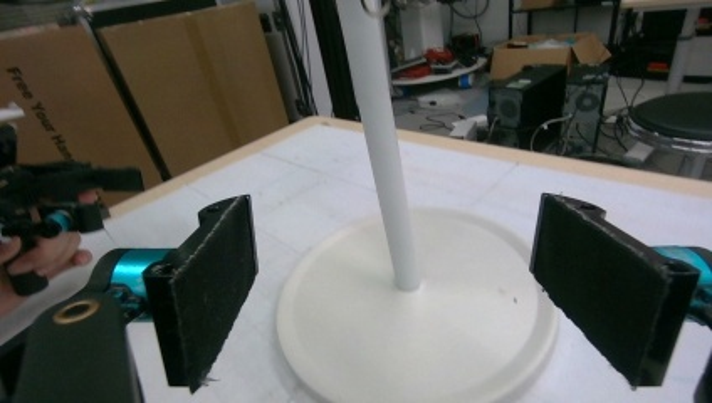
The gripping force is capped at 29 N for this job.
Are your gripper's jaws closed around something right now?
No, the jaws are open with nothing held between them.
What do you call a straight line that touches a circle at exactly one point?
A tangent
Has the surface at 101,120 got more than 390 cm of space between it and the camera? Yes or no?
No
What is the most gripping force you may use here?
The gripping force may be at most 29 N.
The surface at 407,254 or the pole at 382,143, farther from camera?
surface at 407,254
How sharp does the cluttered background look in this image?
Somewhat soft and blurry
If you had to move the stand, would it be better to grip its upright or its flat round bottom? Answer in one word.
Upright
